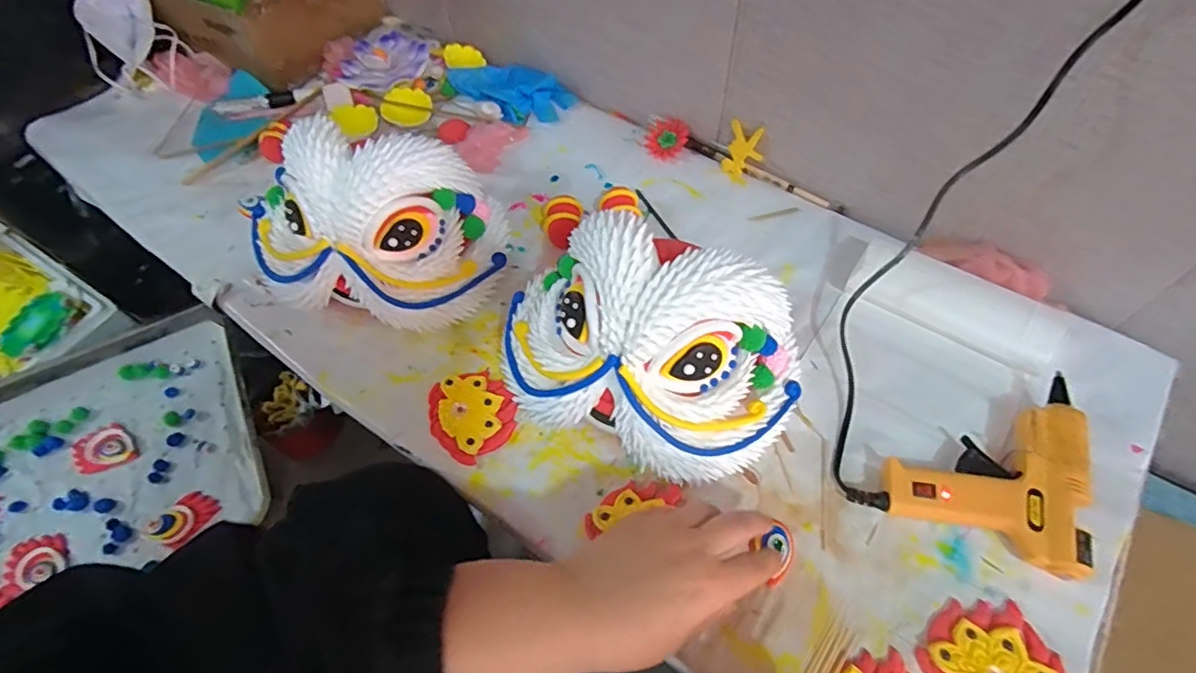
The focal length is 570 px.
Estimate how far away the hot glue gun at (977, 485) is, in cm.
41.7
